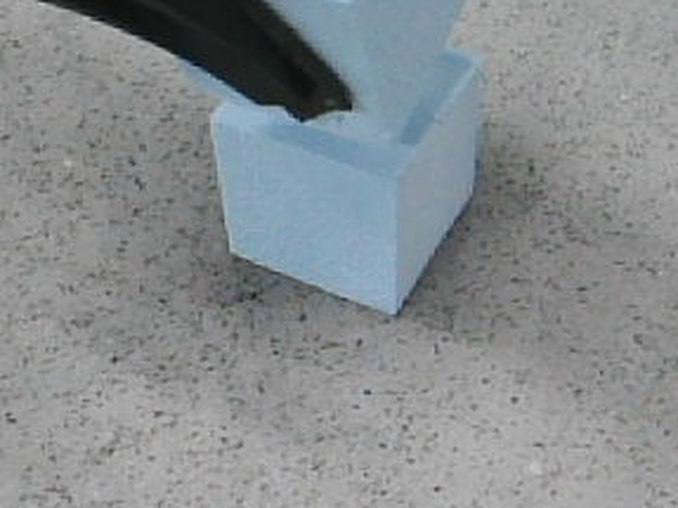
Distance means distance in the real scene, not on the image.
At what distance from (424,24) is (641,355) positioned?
12.4 centimetres

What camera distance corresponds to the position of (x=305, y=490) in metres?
0.318

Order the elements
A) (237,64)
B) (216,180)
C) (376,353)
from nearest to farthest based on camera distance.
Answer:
1. (237,64)
2. (376,353)
3. (216,180)

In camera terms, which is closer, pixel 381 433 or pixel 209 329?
pixel 381 433

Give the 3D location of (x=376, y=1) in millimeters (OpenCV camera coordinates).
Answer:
(9, -57, 264)

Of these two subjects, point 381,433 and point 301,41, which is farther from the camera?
point 381,433

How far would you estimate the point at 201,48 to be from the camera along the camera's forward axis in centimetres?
27.1

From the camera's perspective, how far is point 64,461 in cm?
32.7

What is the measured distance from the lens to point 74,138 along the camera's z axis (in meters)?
0.414

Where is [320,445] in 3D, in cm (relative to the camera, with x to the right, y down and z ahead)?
(-0.5, 5.4, 32.7)

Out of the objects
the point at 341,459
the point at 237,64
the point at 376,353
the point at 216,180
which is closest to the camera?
the point at 237,64

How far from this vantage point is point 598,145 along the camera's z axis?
0.406 m

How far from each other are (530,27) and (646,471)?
0.198m

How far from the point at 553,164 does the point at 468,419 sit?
11.1 centimetres

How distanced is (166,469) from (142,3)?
0.424 feet

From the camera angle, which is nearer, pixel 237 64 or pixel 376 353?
pixel 237 64

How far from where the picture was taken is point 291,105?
0.281 m

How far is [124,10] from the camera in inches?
10.66

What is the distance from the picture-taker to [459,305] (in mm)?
359

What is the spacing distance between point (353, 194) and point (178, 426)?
0.273 ft

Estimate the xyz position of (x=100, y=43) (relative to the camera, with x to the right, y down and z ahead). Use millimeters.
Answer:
(-90, -79, 448)

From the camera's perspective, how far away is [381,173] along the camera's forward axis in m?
0.312

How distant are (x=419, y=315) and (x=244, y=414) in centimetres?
6.3
